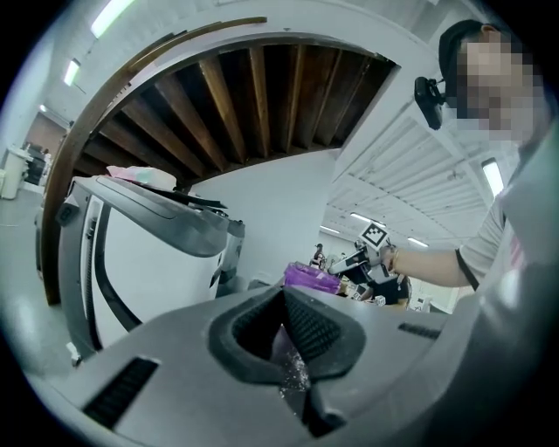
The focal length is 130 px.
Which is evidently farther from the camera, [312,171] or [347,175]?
[347,175]

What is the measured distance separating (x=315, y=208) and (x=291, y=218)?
326mm

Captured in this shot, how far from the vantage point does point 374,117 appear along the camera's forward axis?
34.71 inches

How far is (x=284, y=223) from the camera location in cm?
148.9

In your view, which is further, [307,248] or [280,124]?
[307,248]

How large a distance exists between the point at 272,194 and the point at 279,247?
2.034 feet

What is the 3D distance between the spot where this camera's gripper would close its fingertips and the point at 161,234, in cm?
30.7

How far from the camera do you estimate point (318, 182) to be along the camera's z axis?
157.3cm

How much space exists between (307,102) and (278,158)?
0.74m

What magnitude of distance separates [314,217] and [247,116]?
124.3 cm

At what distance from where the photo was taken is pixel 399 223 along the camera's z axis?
3.22 m

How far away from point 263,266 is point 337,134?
189.0cm

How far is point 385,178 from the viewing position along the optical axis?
1.94 metres

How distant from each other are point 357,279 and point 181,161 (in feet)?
5.35

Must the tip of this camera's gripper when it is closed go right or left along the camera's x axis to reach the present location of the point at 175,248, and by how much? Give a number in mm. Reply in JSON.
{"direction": "left", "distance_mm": 252}

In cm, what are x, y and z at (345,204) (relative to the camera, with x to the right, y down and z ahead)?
(186.7, -49.9, 353.1)

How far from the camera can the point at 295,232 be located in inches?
58.66

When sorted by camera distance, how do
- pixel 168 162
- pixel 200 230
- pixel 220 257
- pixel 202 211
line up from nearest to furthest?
pixel 200 230 < pixel 202 211 < pixel 220 257 < pixel 168 162

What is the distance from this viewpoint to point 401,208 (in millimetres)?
2488

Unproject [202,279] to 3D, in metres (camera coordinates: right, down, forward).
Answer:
(-0.231, 0.172, 0.340)

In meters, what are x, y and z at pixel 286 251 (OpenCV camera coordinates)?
(0.066, 0.326, 1.459)

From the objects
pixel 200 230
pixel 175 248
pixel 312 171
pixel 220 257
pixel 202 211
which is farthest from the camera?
pixel 312 171

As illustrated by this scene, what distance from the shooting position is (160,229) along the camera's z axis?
0.24m

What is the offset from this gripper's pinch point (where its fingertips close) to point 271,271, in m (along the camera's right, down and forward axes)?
(-0.109, 0.507, 1.313)

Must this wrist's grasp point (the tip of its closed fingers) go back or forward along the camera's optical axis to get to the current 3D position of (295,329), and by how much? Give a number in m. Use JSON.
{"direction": "back", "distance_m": 0.028}

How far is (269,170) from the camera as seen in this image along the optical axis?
5.044 feet

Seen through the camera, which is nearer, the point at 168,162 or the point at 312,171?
the point at 168,162
